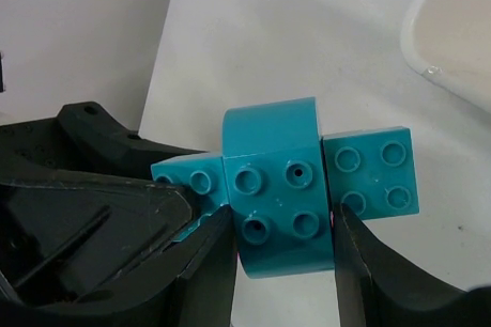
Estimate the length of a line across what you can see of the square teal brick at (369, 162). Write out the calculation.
True size ≈ 3.1 cm
Endpoints: (366, 132), (376, 218)
Apparent size = √((376 - 366)² + (218 - 132)²) = 87 px
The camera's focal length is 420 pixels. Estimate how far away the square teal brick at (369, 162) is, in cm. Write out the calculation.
Depth = focal length · true size / apparent size = 420 · 3.1 / 87 = 15.0 cm
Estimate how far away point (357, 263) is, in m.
0.091
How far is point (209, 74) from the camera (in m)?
0.443
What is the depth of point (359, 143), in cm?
14.8
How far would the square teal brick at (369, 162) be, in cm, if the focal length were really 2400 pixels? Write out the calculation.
Depth = focal length · true size / apparent size = 2400 · 3.1 / 87 = 85.5 cm
